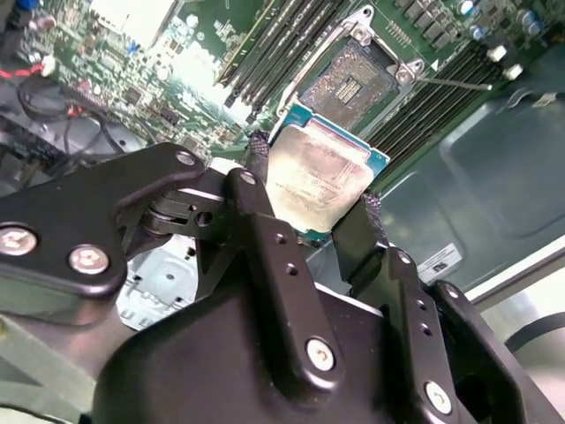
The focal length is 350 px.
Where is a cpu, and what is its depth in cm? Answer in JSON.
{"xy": [322, 172], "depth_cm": 14.0}
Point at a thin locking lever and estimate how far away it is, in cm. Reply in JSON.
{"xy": [450, 84], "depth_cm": 26.7}
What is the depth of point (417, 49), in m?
0.255
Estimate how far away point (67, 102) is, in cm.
28.1
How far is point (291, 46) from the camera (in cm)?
25.4
